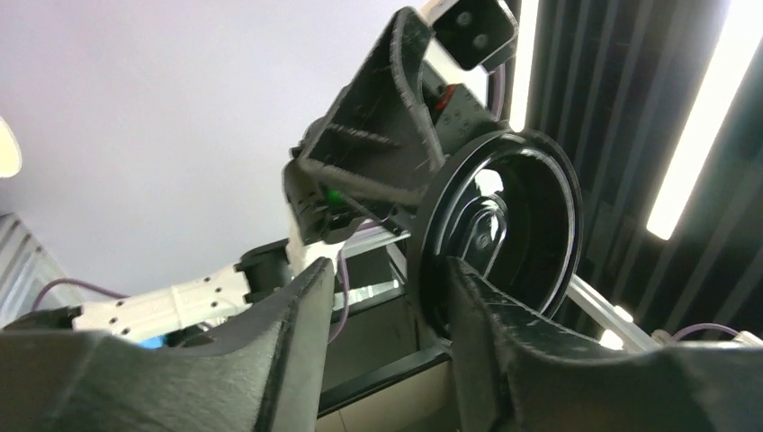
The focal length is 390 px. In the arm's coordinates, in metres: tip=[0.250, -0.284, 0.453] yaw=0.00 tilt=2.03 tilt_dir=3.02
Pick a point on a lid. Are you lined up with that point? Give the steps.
Lid: pixel (499, 234)
Where the gripper would land if lowered vertically: (387, 266)
Offset right in the image ≈ 0.004 m
Offset up in the image ≈ 0.008 m
Image right, in the arm's axes = (cos(yaw), sin(yaw)) = (cos(0.00), sin(0.00)) = (1.000, 0.000)
Image up, in the arm's axes = (-sin(yaw), cos(yaw)) = (0.000, 1.000)
Move = offset right × image right + offset up × image up = 0.004 × (1.000, 0.000) + 0.008 × (0.000, 1.000) = (0.004, 0.008) m
Goal = tip + move = (0.250, -0.284) + (0.004, 0.008) = (0.254, -0.276) m
Length of the move = √(0.004² + 0.008²) = 0.009 m
Lined up (within 0.02 m)? 0.009 < 0.02, so yes
